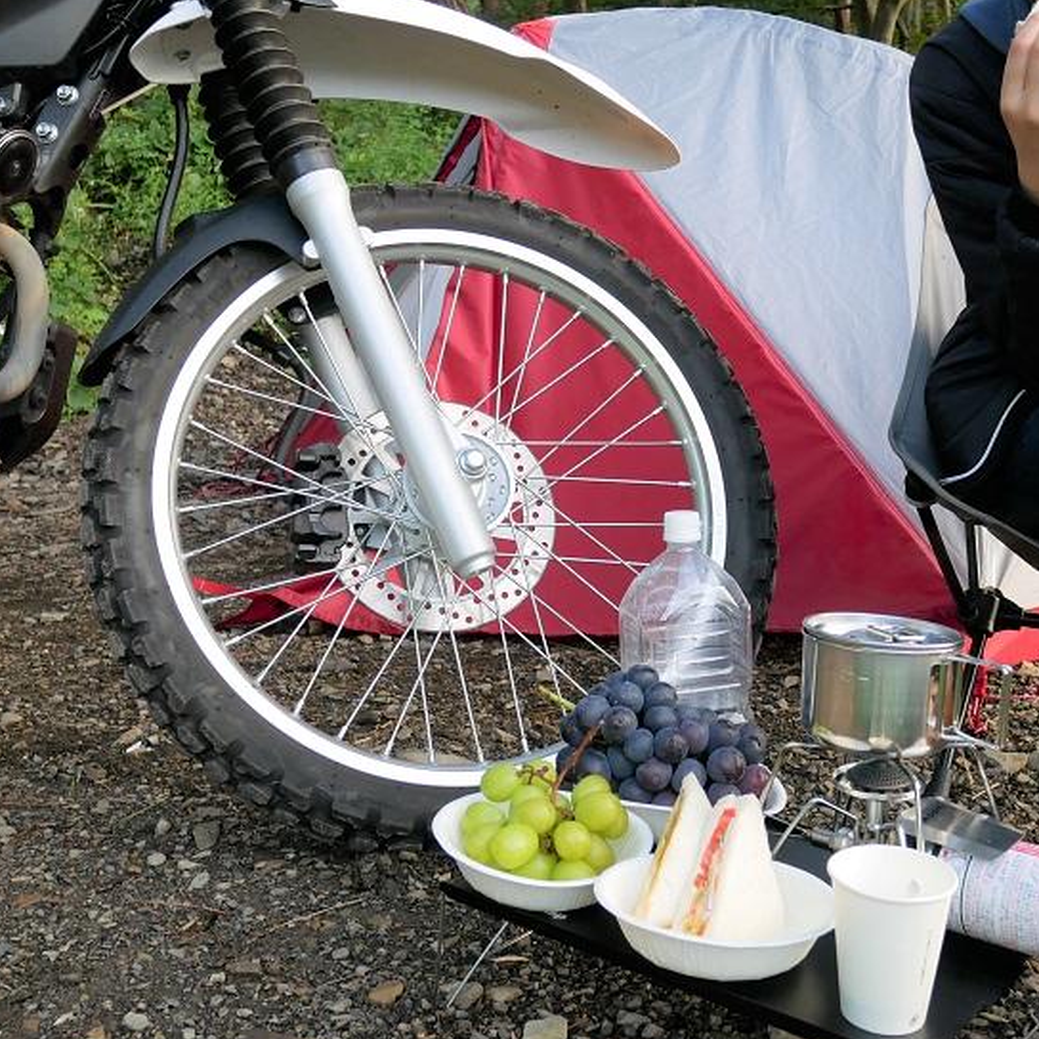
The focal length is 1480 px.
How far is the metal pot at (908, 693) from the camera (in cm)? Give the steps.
Edge pixels: (801, 667), (990, 667)
Physical size ≈ 17.5 cm
Size in pixels = 990 − 801 = 189 px
Depth = focal length × physical size ÷ size in pixels = 1480 × 17.5 ÷ 189 = 137.0 cm
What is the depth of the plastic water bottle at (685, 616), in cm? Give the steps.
Edge pixels: (689, 510), (689, 706)
Physical size ≈ 24.4 cm
Size in pixels = 706 − 510 = 196 px
Depth = focal length × physical size ÷ size in pixels = 1480 × 24.4 ÷ 196 = 184.2 cm
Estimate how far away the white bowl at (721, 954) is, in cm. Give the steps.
Edge pixels: (595, 899), (833, 912)
Physical size ≈ 19.8 cm
Size in pixels = √((833 − 595)² + (912 − 899)²) = 238 px
Depth = focal length × physical size ÷ size in pixels = 1480 × 19.8 ÷ 238 = 123.1 cm
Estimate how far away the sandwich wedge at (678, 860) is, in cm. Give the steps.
Edge pixels: (698, 779), (647, 926)
Physical size ≈ 13.3 cm
Size in pixels = √((698 − 647)² + (926 − 779)²) = 156 px
Depth = focal length × physical size ÷ size in pixels = 1480 × 13.3 ÷ 156 = 126.2 cm
